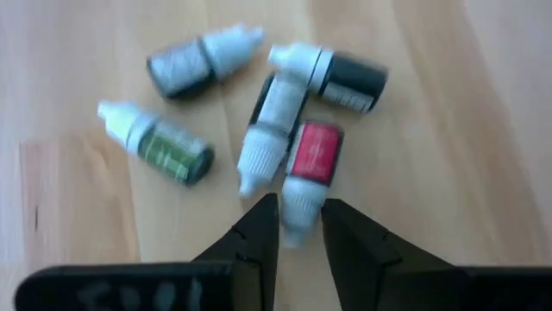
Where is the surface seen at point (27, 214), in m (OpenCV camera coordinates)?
(-0.101, 0.023, 0.111)

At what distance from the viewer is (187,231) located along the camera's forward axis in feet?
0.368

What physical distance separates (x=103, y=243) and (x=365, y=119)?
0.120 metres

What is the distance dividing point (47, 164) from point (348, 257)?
0.124 meters

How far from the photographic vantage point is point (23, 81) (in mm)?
121

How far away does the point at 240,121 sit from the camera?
0.396ft

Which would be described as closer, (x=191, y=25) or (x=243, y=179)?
(x=243, y=179)

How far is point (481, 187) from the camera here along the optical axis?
120mm

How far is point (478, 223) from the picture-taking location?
11.7cm

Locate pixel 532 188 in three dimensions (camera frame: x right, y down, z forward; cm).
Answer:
(11.1, 1.3, 12.0)

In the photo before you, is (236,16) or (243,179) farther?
(236,16)

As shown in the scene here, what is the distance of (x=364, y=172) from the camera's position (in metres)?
0.119

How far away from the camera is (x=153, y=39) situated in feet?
0.415

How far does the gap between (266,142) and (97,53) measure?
0.090 metres

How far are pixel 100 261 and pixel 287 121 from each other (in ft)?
0.301

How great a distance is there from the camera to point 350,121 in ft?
0.403

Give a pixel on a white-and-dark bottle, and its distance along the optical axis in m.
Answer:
(272, 130), 0.106 m
